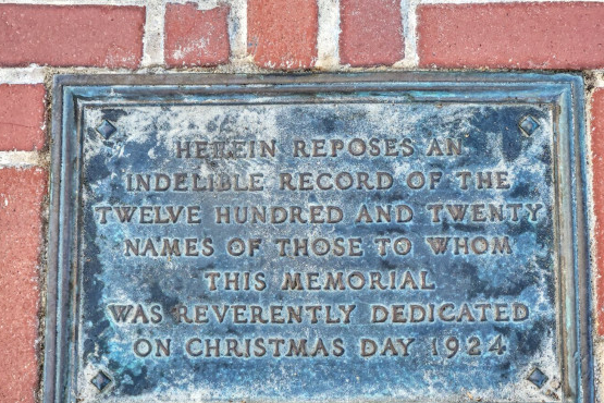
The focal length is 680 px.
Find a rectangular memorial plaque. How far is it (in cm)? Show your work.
Position in the image: (318, 256)
Endpoints: (52, 256), (588, 252)
Size in the image = √((588 − 52)² + (256 − 252)²) = 536 px
Physical size ≈ 42.8 cm
Distance from the camera = focal length × physical size / size in the image = 680 × 42.8 / 536 = 54.3 cm
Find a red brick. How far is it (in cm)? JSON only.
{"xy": [4, 295], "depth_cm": 54.7}
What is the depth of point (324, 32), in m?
0.558
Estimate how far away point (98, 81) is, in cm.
55.6
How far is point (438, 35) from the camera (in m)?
0.555
